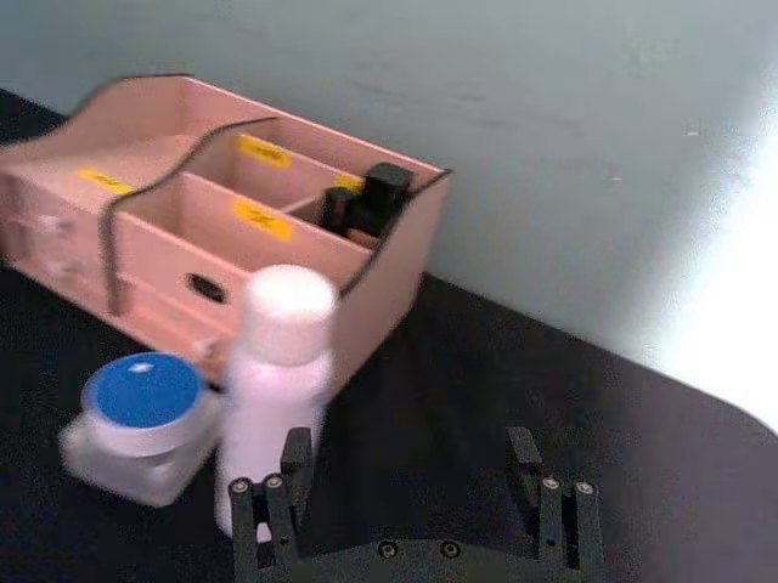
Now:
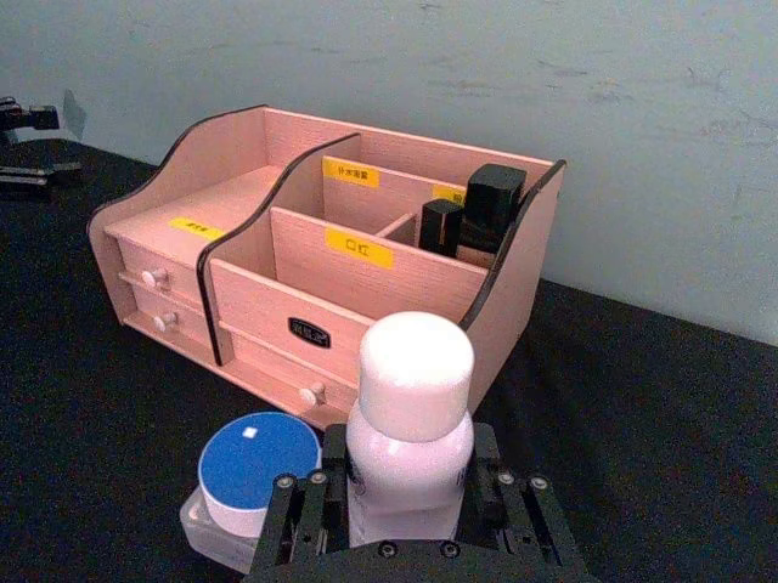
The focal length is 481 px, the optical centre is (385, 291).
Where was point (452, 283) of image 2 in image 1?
[342, 259]
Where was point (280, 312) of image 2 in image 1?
[181, 268]
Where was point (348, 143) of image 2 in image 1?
[264, 125]
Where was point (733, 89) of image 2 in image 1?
[589, 133]
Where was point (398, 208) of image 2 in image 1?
[302, 189]
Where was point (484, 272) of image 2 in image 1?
[369, 252]
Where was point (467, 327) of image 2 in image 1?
[347, 293]
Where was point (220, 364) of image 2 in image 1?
[115, 314]
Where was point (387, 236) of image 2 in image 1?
[290, 212]
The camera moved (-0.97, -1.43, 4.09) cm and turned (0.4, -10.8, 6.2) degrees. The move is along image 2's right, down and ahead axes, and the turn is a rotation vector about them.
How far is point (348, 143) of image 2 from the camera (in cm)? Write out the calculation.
Same point in image 1: (264, 125)
Lens distortion: small
With the camera's turn undone = (264, 125) rotated by (-0.4, 10.8, -6.2) degrees = (341, 143)
Parallax in x = 341 − 348 = -7 px, too small to triangulate
Depth by eye ≈ 38.2 cm
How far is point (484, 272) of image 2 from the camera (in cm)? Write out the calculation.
Same point in image 1: (369, 252)
Lens distortion: small
With the camera's turn undone = (369, 252) rotated by (-0.4, 10.8, -6.2) degrees = (456, 252)
Parallax in x = 456 − 484 = -28 px
Pixels from centre = 456 − 385 = 71 px
Depth = (focal length × move right − pixels from centre × move ahead) ÷ parallax = (481 × (-0.97) − 71 × 4.09) ÷ (-28) = (-466.57 − 290.39) ÷ (-28) = -756.96 ÷ (-28) = 27.0 cm
